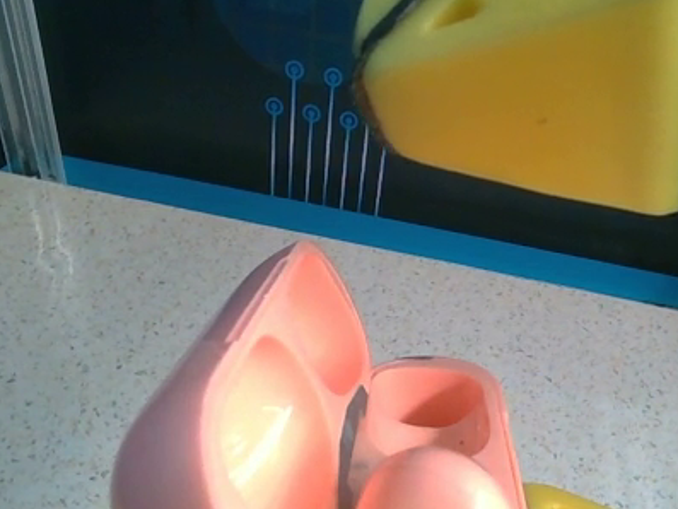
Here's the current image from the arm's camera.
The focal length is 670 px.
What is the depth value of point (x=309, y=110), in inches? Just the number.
25.4

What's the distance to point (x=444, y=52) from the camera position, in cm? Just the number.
7.0

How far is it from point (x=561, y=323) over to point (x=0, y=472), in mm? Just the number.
416

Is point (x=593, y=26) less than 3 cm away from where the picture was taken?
nope

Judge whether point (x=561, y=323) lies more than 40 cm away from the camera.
yep

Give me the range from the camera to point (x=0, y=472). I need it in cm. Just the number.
40.6

